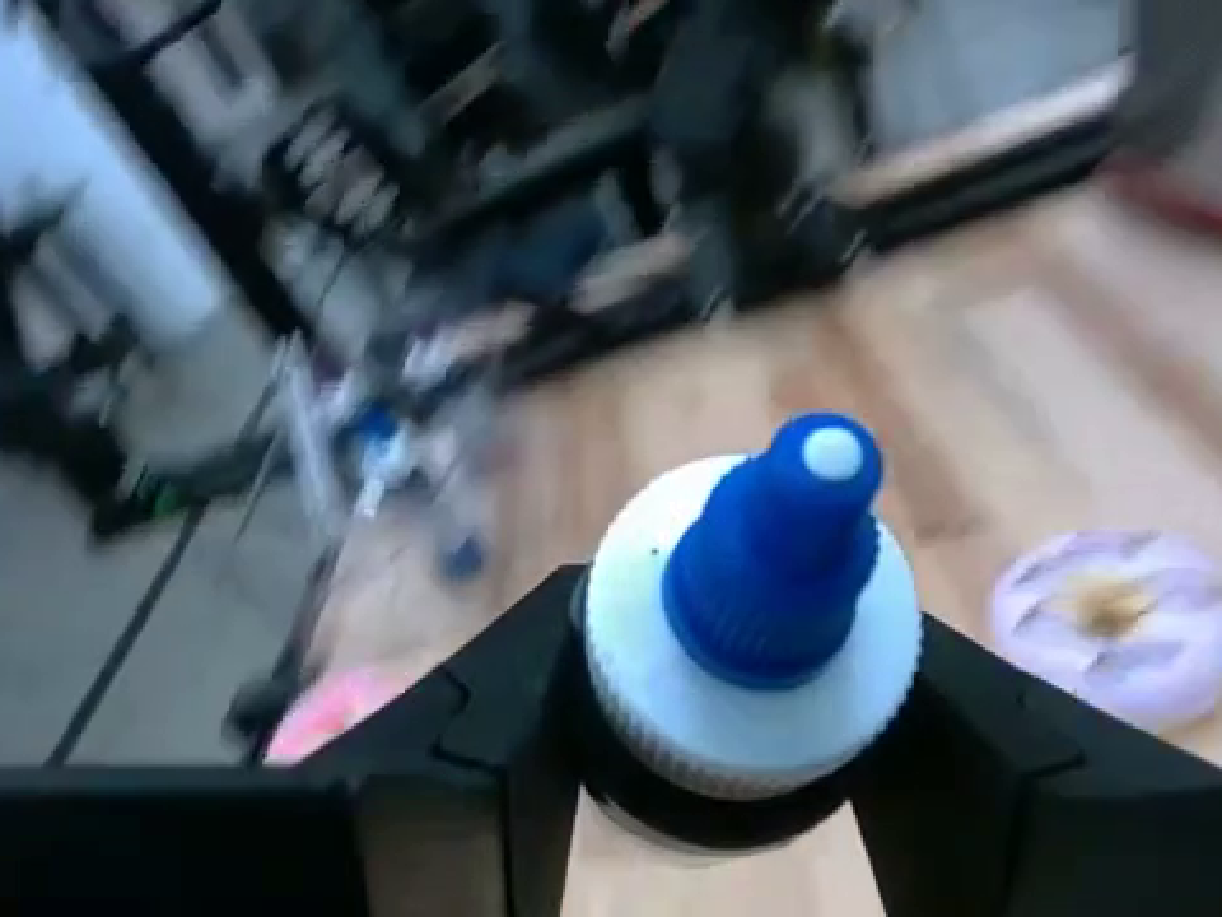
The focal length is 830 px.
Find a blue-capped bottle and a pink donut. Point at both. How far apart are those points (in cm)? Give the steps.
Blue-capped bottle: pixel (749, 594), depth ≈ 6.7 cm
Pink donut: pixel (350, 696), depth ≈ 42.7 cm
Gap across the image ≈ 19.0 cm
Depth gap = 42.7 - 6.7 = 36.0 cm
Total distance = √(gap across the image² + depth gap²) = √(19.0² + 36.0²) = 40.7 cm
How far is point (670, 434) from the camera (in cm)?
55.2
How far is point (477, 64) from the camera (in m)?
0.319
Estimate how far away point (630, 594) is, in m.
0.077
